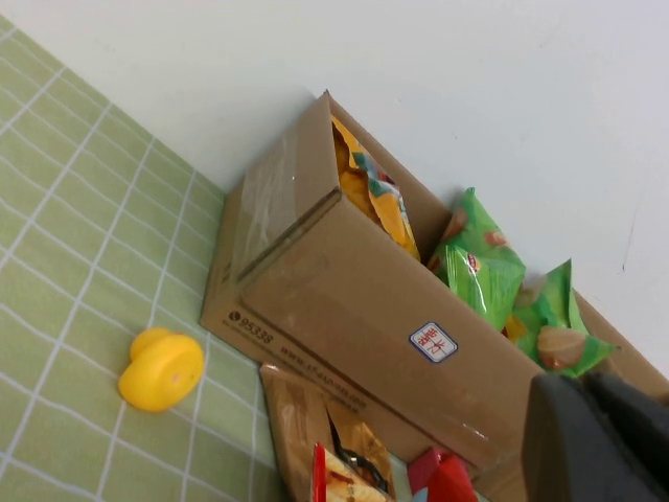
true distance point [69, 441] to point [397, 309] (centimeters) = 23.2
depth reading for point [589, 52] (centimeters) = 59.2
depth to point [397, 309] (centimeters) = 45.3
